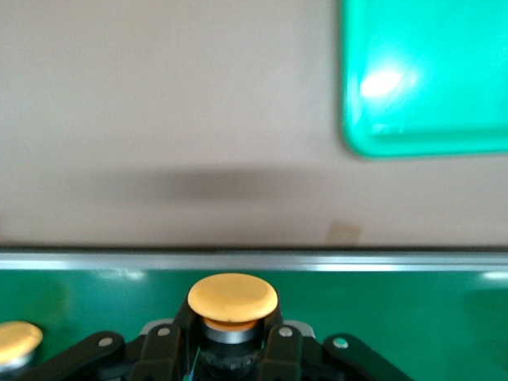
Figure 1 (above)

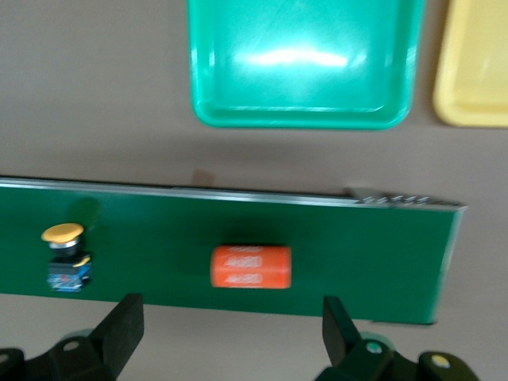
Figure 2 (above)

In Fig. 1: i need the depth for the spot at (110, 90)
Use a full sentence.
The image puts the spot at (110, 90) at a depth of 280 mm.
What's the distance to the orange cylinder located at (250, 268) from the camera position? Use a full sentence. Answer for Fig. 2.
From the lens, the orange cylinder located at (250, 268) is about 308 mm away.
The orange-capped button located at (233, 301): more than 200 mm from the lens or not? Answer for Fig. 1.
no
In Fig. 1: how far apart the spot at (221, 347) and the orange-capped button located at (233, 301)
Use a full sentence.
A straight line from the spot at (221, 347) to the orange-capped button located at (233, 301) would be 16 mm long.
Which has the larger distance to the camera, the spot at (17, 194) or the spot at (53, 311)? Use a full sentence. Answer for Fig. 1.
Out of the spot at (17, 194) and the spot at (53, 311), the one further from the camera is the spot at (17, 194).
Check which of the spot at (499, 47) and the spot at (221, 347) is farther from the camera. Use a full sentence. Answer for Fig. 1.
When the spot at (499, 47) and the spot at (221, 347) are compared by camera distance, the farther is the spot at (499, 47).
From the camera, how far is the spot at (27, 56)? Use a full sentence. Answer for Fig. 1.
The spot at (27, 56) has a depth from the camera of 279 mm.
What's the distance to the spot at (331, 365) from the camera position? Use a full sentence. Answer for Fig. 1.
In camera coordinates, the spot at (331, 365) has a depth of 103 mm.
